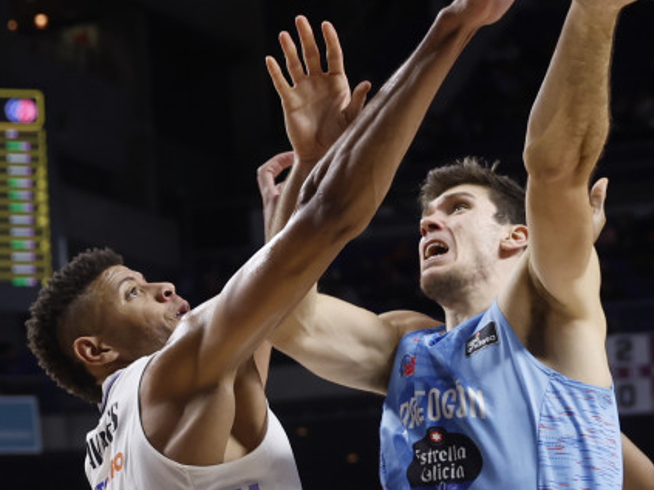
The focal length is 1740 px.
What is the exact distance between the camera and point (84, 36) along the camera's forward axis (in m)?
24.8

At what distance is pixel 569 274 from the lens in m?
3.85

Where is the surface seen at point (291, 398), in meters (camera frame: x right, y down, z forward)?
(-0.41, 1.76, 20.05)

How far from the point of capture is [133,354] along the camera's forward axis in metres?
4.16

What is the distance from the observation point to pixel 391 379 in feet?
14.3

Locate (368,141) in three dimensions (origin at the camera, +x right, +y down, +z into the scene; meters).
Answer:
(0.08, -0.21, 3.53)

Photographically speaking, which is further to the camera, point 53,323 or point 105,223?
point 105,223

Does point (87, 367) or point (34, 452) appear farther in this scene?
point (34, 452)

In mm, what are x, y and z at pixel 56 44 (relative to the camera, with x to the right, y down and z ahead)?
(-3848, -2858, 24719)

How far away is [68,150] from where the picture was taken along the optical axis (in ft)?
75.7

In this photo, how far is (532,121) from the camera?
3686 millimetres

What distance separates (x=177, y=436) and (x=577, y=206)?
98 centimetres

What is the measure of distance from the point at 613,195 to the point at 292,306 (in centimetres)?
1806

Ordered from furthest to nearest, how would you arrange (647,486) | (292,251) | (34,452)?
1. (34,452)
2. (647,486)
3. (292,251)

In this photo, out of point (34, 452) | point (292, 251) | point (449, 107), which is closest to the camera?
point (292, 251)

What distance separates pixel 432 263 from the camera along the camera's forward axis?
431 centimetres

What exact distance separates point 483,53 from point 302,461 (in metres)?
6.79

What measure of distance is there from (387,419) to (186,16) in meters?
21.0

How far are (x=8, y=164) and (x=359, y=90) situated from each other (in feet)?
48.9

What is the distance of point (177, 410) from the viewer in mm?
3666

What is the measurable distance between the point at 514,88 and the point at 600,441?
2059cm

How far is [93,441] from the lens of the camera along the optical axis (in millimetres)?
4093

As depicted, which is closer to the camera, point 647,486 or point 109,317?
point 109,317
